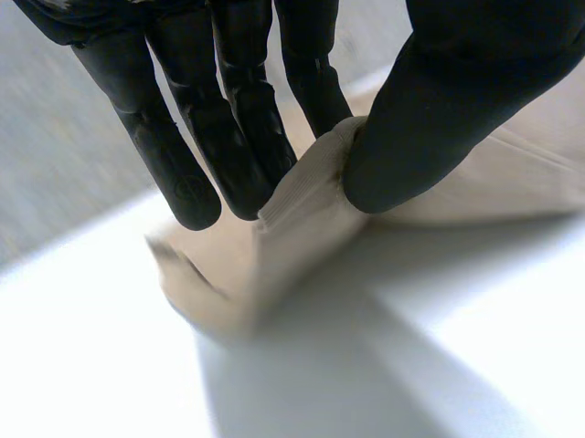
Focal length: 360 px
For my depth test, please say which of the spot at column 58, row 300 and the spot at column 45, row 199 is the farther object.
spot at column 45, row 199

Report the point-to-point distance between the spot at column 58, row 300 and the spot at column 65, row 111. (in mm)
335

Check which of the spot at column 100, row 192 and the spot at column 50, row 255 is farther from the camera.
spot at column 100, row 192

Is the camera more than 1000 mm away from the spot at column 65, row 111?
no

